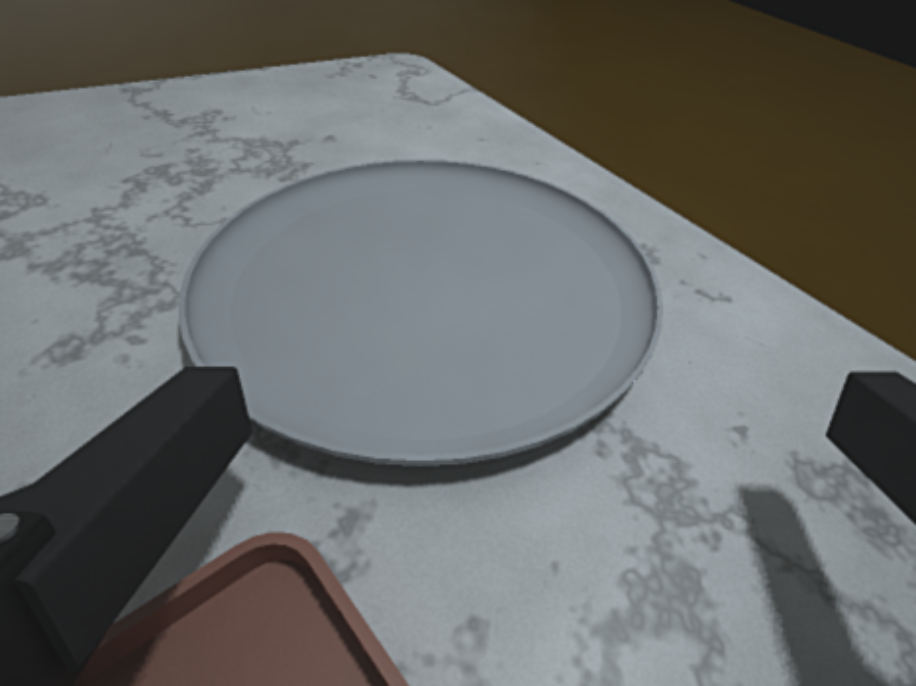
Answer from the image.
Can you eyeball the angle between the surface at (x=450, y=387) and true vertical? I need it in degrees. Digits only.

90

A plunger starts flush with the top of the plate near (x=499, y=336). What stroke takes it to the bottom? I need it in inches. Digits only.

0.3

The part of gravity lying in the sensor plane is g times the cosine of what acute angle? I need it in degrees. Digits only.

45

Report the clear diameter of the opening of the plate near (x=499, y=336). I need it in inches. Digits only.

5.2

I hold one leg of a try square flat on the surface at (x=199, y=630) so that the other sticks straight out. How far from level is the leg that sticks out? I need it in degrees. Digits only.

90

